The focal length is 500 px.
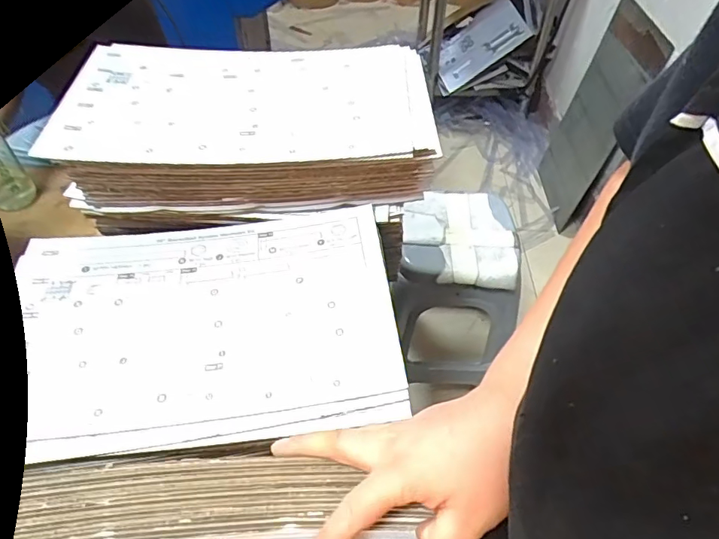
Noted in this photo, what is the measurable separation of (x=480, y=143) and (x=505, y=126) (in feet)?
0.558

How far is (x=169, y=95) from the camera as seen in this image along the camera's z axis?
613mm

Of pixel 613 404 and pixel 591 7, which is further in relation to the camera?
pixel 591 7

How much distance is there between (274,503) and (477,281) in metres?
0.854

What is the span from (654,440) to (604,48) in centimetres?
186.9

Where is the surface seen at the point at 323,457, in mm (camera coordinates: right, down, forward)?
(-24, 125, 332)

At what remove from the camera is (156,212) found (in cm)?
61.1

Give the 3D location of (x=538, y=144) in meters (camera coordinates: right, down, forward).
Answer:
(0.814, -0.570, 2.267)

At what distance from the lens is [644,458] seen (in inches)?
5.93

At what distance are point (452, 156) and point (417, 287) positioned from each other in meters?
1.310

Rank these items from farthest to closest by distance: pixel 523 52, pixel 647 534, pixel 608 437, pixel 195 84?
pixel 523 52 > pixel 195 84 > pixel 608 437 > pixel 647 534

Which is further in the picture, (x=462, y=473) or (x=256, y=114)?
(x=256, y=114)

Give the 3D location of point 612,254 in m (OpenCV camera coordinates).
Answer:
(0.099, -0.006, 0.195)

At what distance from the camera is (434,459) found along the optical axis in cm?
28.6

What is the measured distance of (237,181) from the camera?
57.5 cm

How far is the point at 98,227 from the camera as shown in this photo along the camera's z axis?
0.637 metres

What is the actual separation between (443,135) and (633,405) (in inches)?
91.46

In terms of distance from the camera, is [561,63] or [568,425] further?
[561,63]

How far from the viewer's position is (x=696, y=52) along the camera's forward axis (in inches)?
7.68

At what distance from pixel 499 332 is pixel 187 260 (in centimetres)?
93.4

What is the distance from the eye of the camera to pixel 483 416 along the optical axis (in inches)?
11.48

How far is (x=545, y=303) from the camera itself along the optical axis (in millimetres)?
325

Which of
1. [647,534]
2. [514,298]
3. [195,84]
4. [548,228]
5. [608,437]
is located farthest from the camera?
[548,228]
